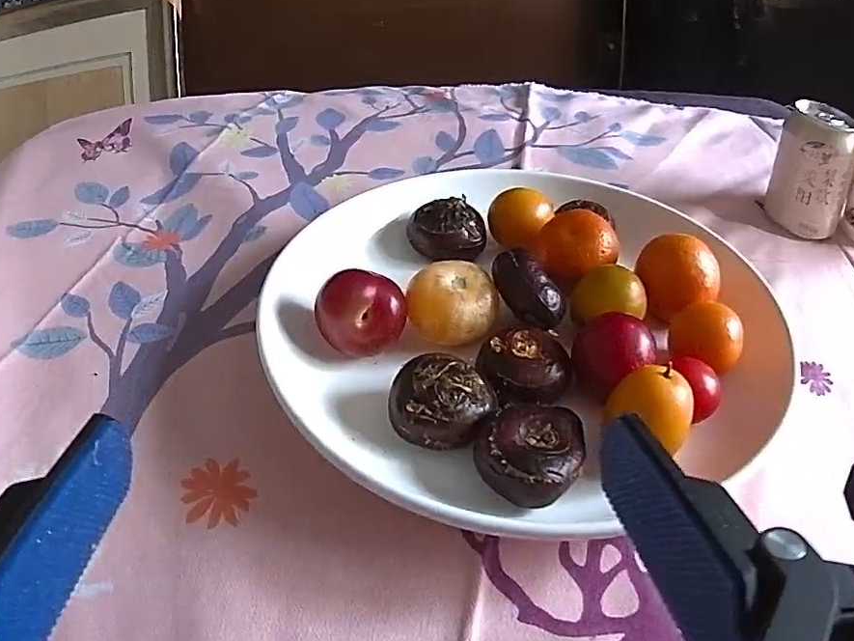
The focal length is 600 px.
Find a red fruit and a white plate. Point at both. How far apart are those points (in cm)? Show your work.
Red fruit: at (359, 308), depth ≈ 25.6 cm
White plate: at (332, 396), depth ≈ 24.8 cm
Offset across the image ≈ 3.9 cm
Depth offset = 25.6 - 24.8 = 0.8 cm
Distance = √(offset across the image² + depth offset²) = √(3.9² + 0.8²) = 4.0 cm
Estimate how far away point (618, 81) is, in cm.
108.7
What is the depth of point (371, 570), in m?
0.192
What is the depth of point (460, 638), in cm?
16.8
